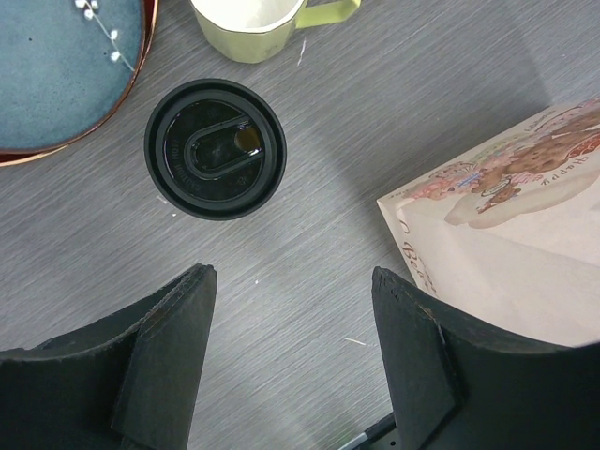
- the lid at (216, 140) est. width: 0.09 m
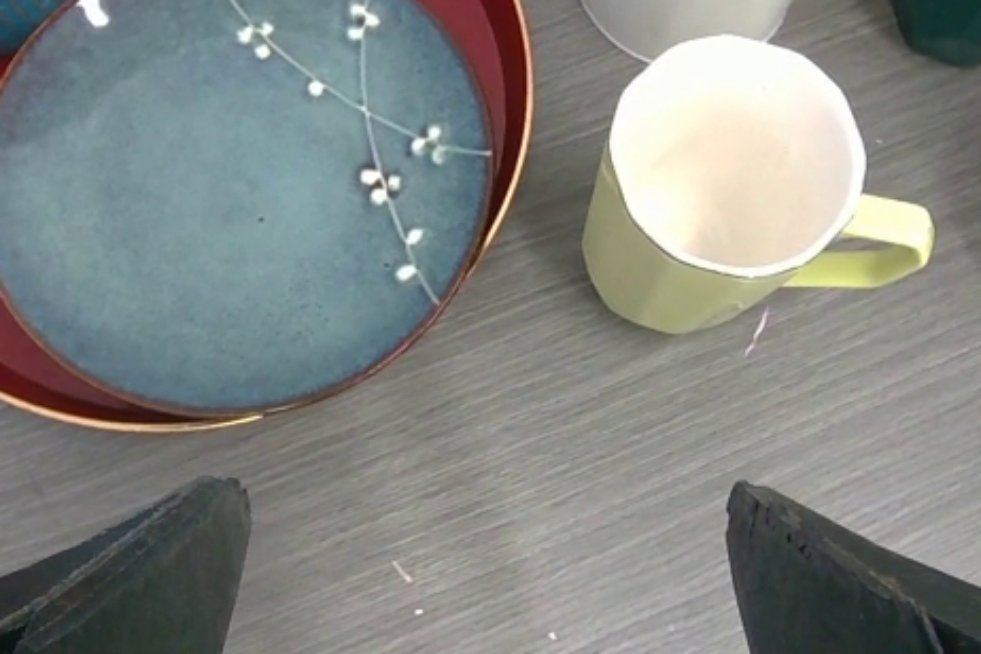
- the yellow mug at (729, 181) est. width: 0.09 m
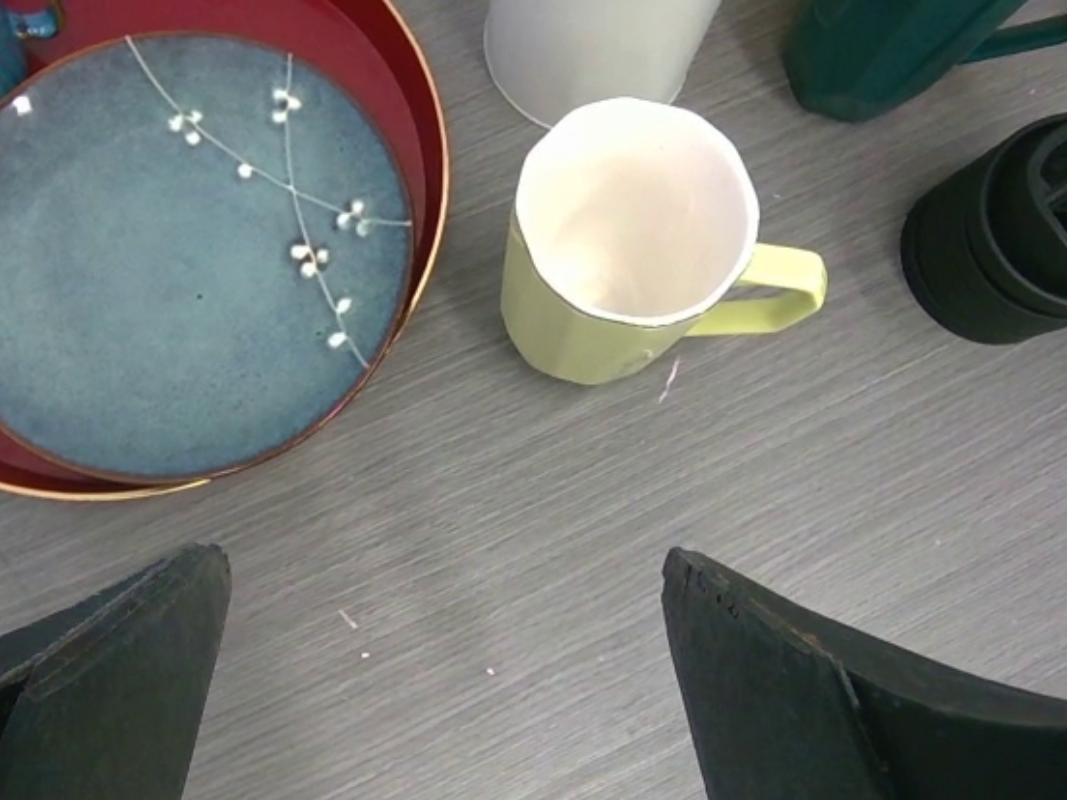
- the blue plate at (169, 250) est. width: 0.21 m
